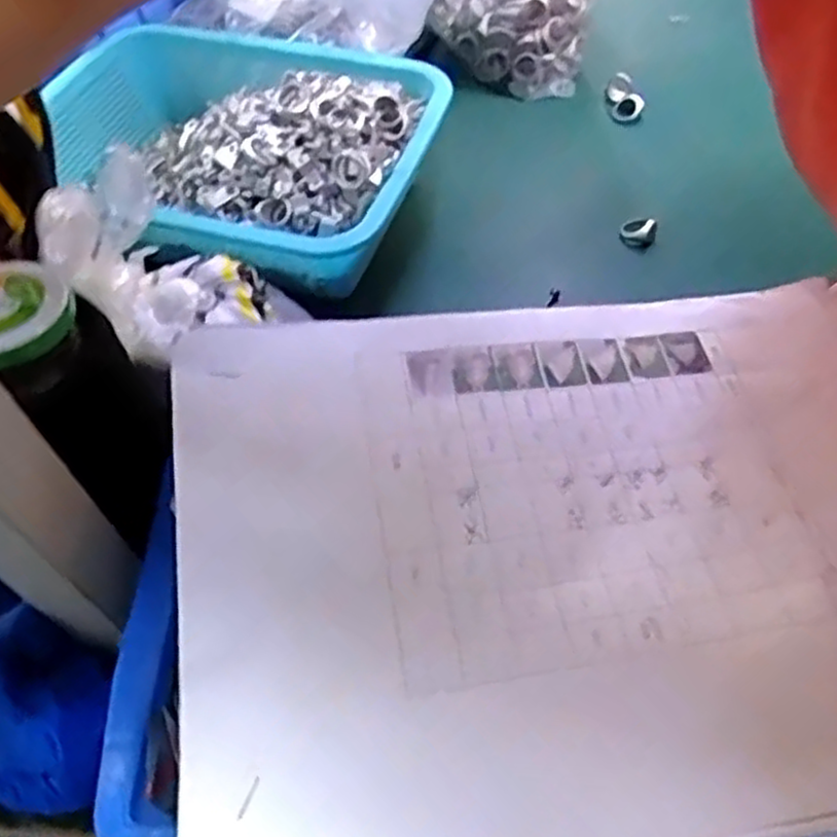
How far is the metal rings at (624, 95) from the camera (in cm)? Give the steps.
Edge pixels: (623, 72), (623, 124)
Actual span: about 4.1 cm
Span in the image = 124 - 72 = 52 px
Focal length: about 760 px
Distance = focal length * actual span / span in the image = 760 * 4.1 / 52 = 59.9 cm
